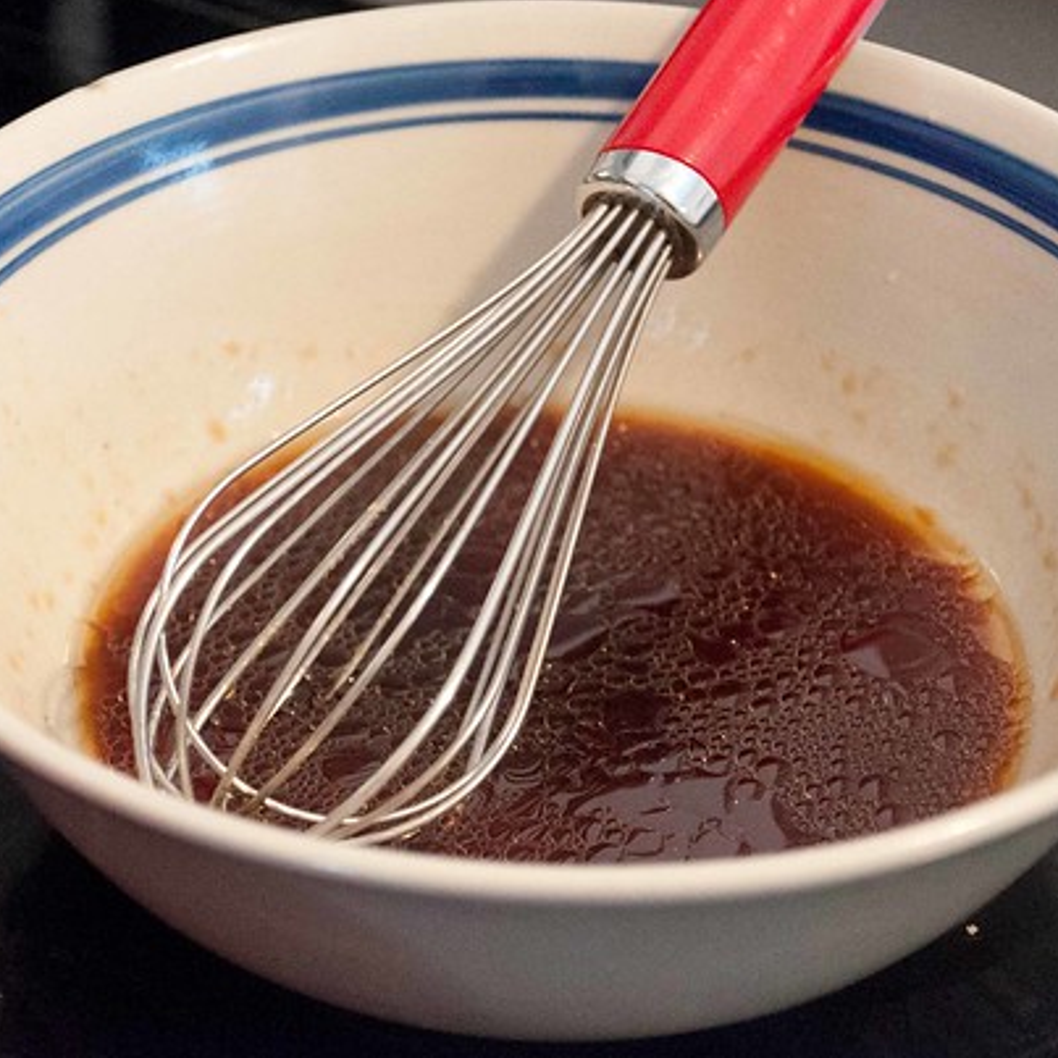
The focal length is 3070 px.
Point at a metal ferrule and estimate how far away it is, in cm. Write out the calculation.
Pixel: (660, 200)
Endpoints: (599, 158), (720, 237)
Apparent size = √((720 - 599)² + (237 - 158)²) = 145 px
Actual size ≈ 2.6 cm
Distance from the camera = focal length · actual size / apparent size = 3070 · 2.6 / 145 = 55.0 cm
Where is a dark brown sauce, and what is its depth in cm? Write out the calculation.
Pixel: (704, 670)
Endpoints: (90, 710), (1012, 647)
Apparent size = √((1012 - 90)² + (710 - 647)²) = 924 px
Actual size ≈ 16.8 cm
Distance from the camera = focal length · actual size / apparent size = 3070 · 16.8 / 924 = 55.8 cm
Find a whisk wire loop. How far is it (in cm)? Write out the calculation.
Pixel: (400, 544)
Endpoints: (206, 796), (652, 224)
Apparent size = √((652 - 206)² + (796 - 224)²) = 725 px
Actual size ≈ 13.0 cm
Distance from the camera = focal length · actual size / apparent size = 3070 · 13.0 / 725 = 55.0 cm
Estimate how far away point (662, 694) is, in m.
0.554
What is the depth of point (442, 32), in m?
0.595
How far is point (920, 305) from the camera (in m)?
0.598
